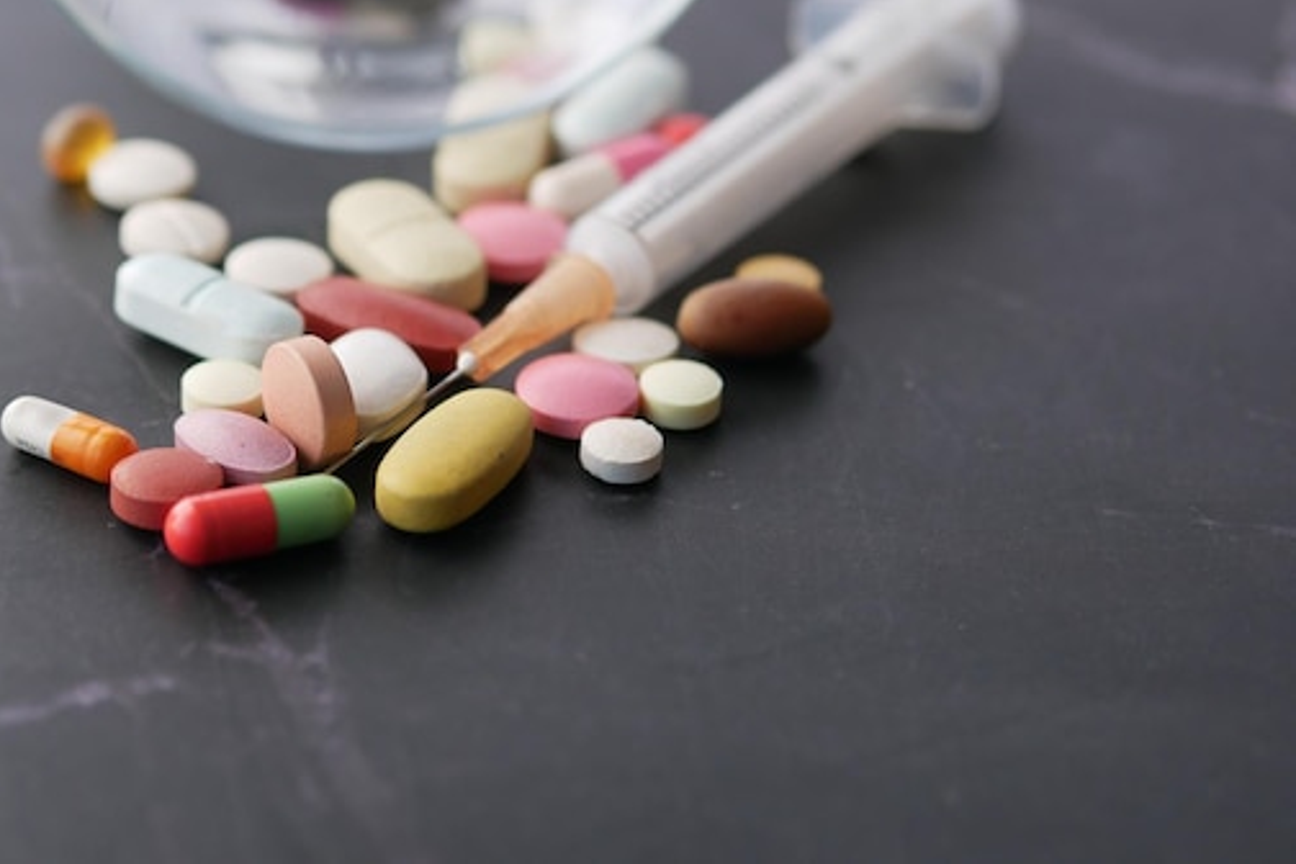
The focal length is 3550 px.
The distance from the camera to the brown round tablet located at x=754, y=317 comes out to 37 cm.
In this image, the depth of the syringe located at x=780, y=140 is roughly 40 cm.
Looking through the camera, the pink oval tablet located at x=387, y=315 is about 37 cm away.
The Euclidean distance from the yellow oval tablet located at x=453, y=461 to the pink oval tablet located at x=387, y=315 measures 3 cm.
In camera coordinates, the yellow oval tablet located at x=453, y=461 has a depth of 35 cm.
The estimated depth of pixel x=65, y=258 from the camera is 39 cm.
